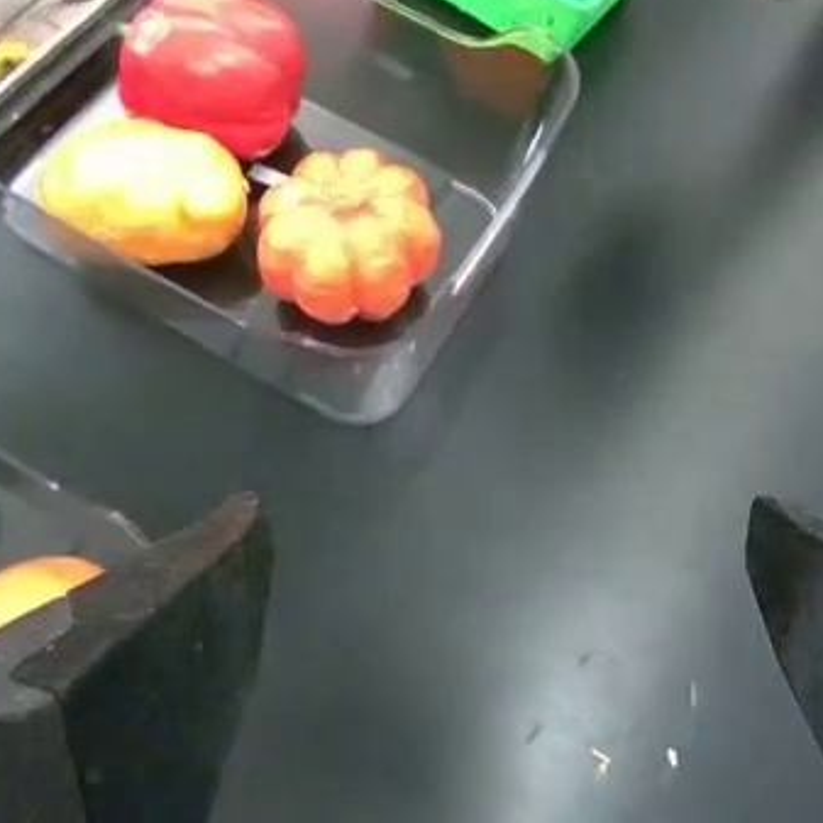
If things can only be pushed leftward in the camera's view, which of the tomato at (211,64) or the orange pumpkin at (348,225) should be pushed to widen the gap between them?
the tomato

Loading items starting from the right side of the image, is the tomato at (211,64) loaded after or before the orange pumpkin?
after

